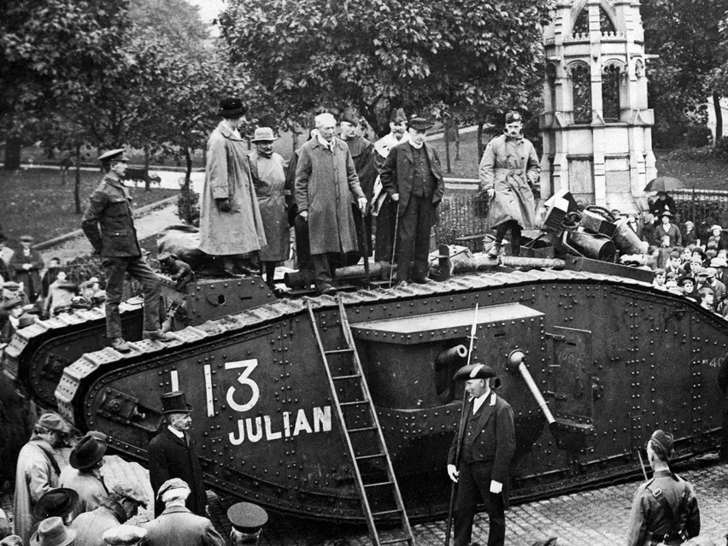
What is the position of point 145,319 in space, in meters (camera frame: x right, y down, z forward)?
(-2.10, 0.45, 10.24)

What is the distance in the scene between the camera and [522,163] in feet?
44.4

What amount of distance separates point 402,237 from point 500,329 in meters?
1.84

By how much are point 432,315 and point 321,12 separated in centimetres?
1870

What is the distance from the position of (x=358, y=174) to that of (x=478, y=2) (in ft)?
53.9

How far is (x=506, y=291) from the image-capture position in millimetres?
11008

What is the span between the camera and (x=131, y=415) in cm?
958

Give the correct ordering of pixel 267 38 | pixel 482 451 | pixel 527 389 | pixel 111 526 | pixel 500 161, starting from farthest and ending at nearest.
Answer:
pixel 267 38 → pixel 500 161 → pixel 527 389 → pixel 482 451 → pixel 111 526

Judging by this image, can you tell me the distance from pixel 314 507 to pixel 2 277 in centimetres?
1271

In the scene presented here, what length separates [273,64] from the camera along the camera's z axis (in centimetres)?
2874

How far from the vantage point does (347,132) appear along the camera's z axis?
13.5 metres

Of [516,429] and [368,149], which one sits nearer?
[516,429]

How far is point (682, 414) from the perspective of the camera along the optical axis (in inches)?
472

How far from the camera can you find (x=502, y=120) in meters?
32.2

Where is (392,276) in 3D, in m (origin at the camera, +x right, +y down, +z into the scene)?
(0.32, 0.04, 11.91)

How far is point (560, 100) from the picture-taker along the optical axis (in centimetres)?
3261

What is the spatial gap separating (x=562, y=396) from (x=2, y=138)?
78.0 feet

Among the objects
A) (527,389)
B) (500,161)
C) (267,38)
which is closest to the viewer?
(527,389)

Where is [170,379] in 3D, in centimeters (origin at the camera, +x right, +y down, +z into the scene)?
(-178, 98, 980)

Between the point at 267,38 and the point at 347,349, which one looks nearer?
the point at 347,349

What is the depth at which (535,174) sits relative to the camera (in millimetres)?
13649

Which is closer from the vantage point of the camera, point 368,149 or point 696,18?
point 368,149

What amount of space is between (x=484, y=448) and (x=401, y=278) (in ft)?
10.1
